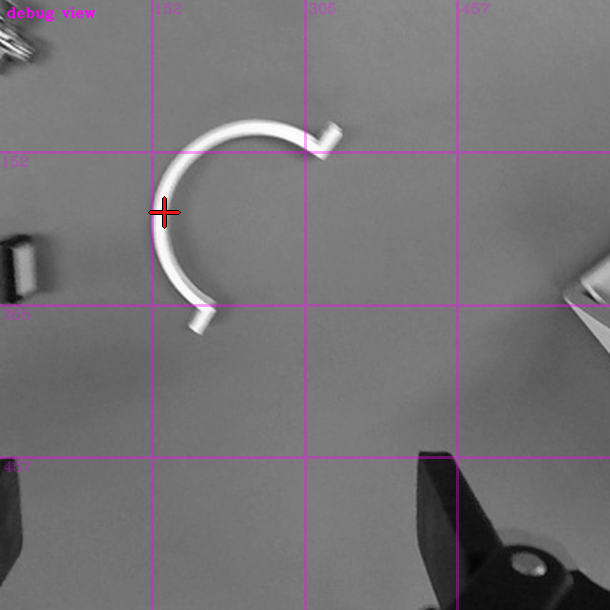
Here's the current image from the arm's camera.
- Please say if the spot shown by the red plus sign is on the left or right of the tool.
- left
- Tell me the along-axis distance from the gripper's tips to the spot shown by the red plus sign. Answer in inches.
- 14.7 inches
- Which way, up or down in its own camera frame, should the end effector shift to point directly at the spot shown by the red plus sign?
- up
